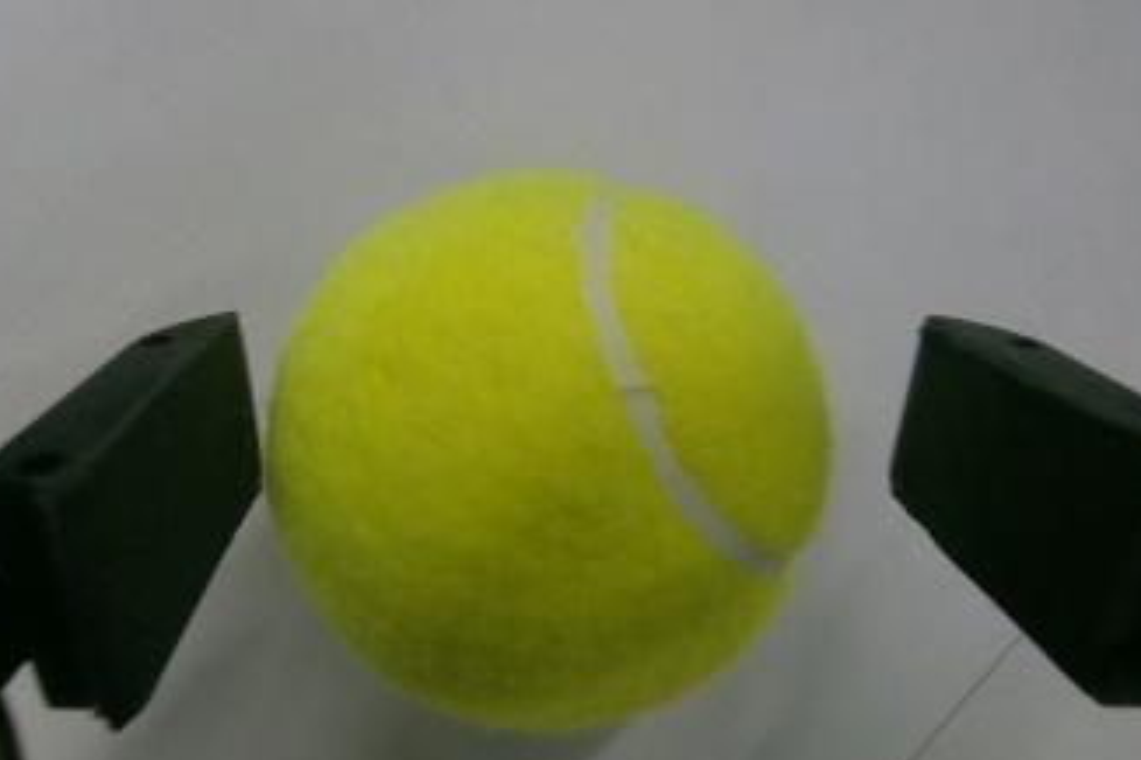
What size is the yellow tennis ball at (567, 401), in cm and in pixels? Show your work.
True span ≈ 5.7 cm
Endpoints: (420, 698), (669, 199)
Span in the image = √((669 - 420)² + (698 - 199)²) = 558 px
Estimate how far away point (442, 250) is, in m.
0.072
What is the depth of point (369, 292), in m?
0.072
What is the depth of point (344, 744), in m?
0.115
